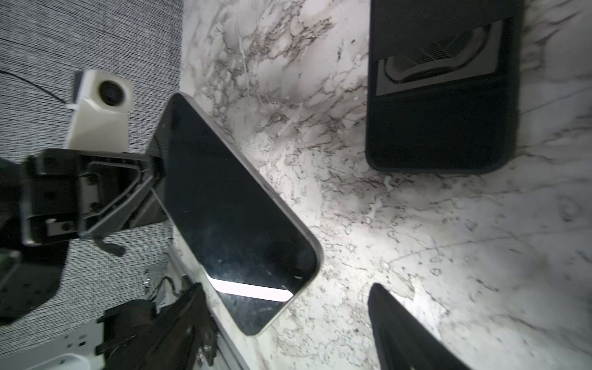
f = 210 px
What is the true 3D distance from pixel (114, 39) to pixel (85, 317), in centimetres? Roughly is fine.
approximately 71 cm
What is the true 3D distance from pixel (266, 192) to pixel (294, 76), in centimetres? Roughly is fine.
approximately 16 cm
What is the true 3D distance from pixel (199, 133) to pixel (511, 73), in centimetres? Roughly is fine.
approximately 17 cm
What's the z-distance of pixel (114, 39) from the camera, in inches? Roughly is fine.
approximately 22 in
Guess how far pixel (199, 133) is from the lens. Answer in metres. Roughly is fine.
approximately 0.14 m
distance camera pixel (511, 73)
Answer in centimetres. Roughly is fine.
approximately 9 cm
